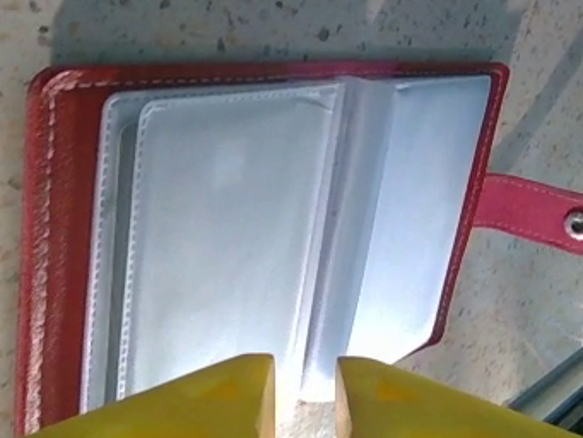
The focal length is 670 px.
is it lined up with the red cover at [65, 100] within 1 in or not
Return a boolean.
False
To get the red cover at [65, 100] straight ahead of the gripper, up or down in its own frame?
Up
